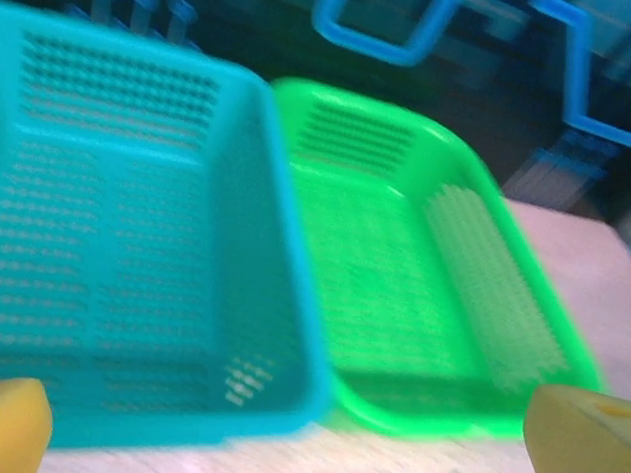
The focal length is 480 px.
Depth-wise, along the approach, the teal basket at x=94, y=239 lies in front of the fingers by 28 cm.
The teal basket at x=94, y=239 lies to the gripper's left.
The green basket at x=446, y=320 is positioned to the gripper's right.
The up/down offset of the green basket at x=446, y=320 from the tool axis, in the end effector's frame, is 24 cm down.
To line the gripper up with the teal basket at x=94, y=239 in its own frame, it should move 16 cm left and 12 cm down.
